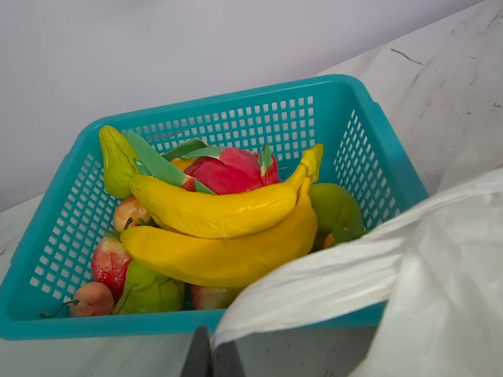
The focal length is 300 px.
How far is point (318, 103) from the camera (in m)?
0.365
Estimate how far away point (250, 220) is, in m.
0.249
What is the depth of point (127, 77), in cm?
47.0
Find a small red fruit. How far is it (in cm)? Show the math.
Location: (91, 303)
Endpoints: (73, 300), (113, 298)
Size in pixels = sqrt((113 - 73)^2 + (300 - 298)^2) = 40 px
True size: about 3.8 cm
Distance from the camera = focal length * true size / size in pixels = 300 * 3.8 / 40 = 28.5 cm
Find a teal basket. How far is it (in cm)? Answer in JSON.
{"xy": [296, 115], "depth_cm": 37.6}
